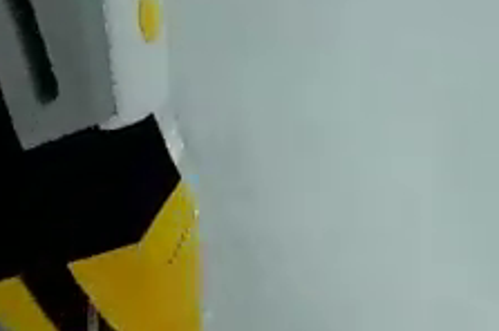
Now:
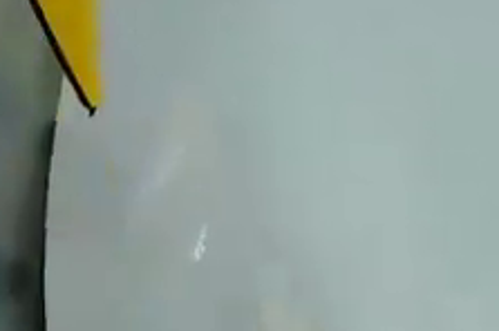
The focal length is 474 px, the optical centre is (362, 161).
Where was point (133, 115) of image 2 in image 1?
[194, 135]
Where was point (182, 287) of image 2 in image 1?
[255, 309]
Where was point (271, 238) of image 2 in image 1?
[344, 256]
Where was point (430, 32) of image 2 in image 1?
[486, 40]
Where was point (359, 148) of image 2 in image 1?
[426, 162]
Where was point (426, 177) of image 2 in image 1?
[493, 188]
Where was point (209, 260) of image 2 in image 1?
[282, 281]
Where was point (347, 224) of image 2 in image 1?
[419, 239]
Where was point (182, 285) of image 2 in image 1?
[255, 307]
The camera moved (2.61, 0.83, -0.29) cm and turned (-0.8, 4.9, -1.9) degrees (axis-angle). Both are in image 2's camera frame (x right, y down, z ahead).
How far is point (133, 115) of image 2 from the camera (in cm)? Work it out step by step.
In image 1: (194, 135)
Lens distortion: too large to triangulate
Estimated depth ≈ 41.1 cm
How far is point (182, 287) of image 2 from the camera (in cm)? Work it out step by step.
In image 1: (255, 309)
Lens distortion: too large to triangulate
Estimated depth ≈ 35.2 cm
